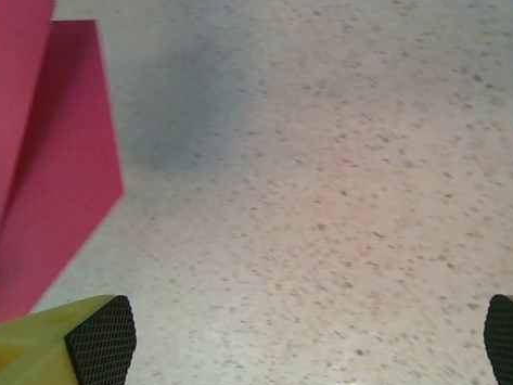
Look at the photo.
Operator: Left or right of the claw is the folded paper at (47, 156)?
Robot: Left, no doubt.
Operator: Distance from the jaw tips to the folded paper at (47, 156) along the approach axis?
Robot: Something like 0.125 meters.
